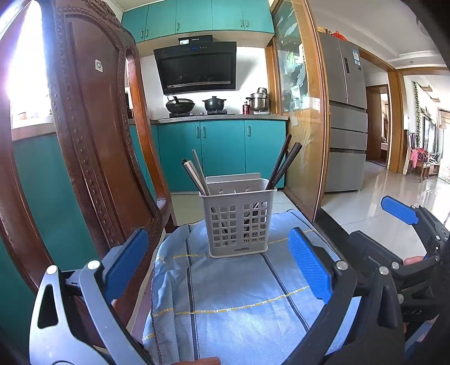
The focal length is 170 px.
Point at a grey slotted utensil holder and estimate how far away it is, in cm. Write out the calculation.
Location: (238, 217)
Endpoints: (205, 218), (271, 211)
Span in pixels = √((271 − 205)² + (218 − 211)²) = 66 px
Real span ≈ 13.3 cm
Distance = focal length × real span / span in pixels = 170 × 13.3 / 66 = 34.3 cm
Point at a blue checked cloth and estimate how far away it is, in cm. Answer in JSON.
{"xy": [239, 297], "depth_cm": 25.2}
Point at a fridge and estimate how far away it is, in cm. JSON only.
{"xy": [346, 118], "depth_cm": 134.6}
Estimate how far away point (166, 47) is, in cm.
138.4
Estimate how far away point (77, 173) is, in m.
0.16
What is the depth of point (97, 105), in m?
0.20
